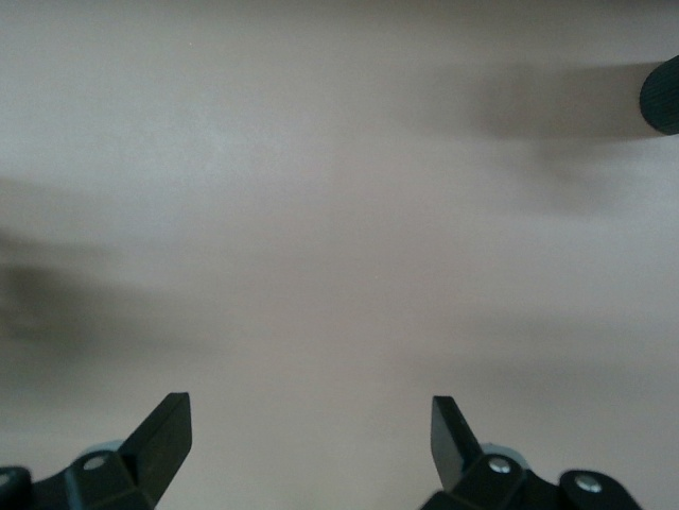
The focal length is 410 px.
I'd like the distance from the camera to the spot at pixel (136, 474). approximately 4.5 inches
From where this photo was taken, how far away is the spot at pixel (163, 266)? approximately 24.1 inches
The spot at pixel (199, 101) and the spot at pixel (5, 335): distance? approximately 18.9 inches
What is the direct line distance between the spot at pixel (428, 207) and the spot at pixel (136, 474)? approximately 20.2 inches
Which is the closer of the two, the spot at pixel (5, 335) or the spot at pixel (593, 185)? the spot at pixel (593, 185)
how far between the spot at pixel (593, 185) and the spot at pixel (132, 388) approximately 29.3 inches
